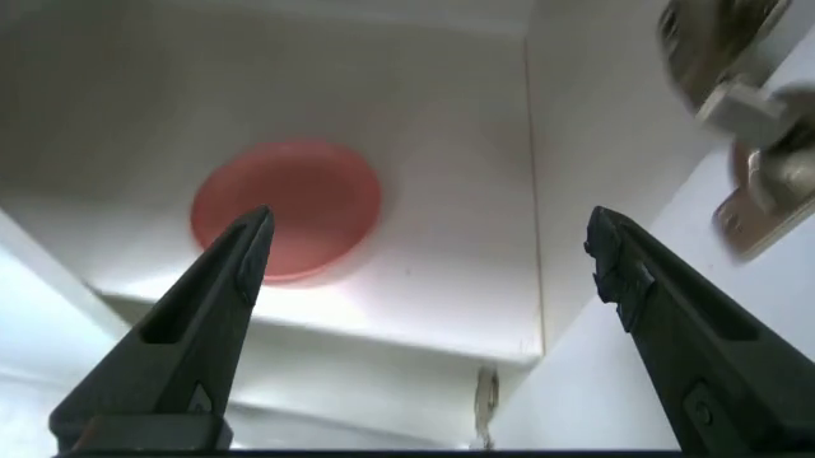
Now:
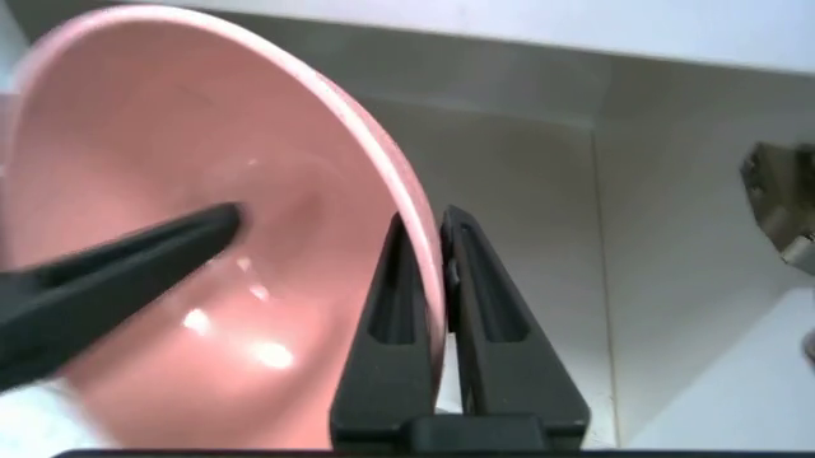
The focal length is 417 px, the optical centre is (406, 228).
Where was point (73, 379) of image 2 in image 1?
out of view
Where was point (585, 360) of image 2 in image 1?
[514, 277]
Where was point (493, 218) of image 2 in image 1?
[417, 138]
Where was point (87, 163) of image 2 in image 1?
out of view
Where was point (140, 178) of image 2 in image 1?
out of view
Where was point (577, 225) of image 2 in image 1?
[506, 139]
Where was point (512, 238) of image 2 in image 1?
[438, 158]
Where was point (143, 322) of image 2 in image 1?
out of view
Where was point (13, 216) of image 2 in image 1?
out of view
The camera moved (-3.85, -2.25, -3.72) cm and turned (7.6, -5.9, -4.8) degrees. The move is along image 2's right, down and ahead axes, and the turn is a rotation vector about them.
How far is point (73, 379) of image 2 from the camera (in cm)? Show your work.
Match in image 1: out of view, so can't triangulate
Depth ~ 13.9 cm
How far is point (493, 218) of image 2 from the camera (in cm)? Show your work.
Match in image 1: (417, 138)
Lens distortion: small
With the camera's turn undone = (417, 138) rotated by (-7.6, 5.9, 4.8) degrees = (465, 197)
Parallax in x = 465 - 493 = -28 px
Pixels from centre = 465 - 406 = 59 px
Depth = (focal length * move right - pixels from centre * move ahead) / parallax = (417 * (-3.85) - 59 * (-3.72)) / (-28) = (-1605.45 - (-219.48)) / (-28) = -1385.97 / (-28) = 49.5 cm
